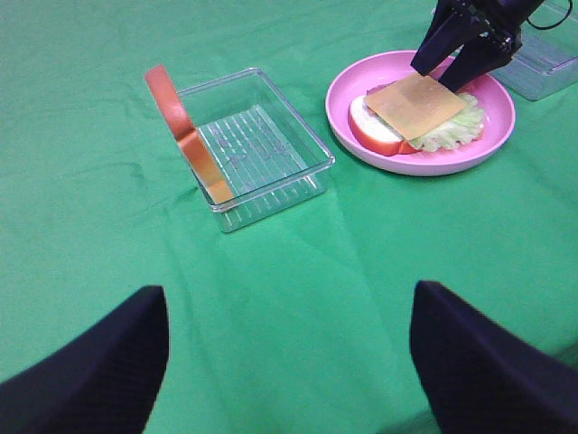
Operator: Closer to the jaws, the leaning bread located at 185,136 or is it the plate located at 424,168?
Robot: The nearer one: the leaning bread.
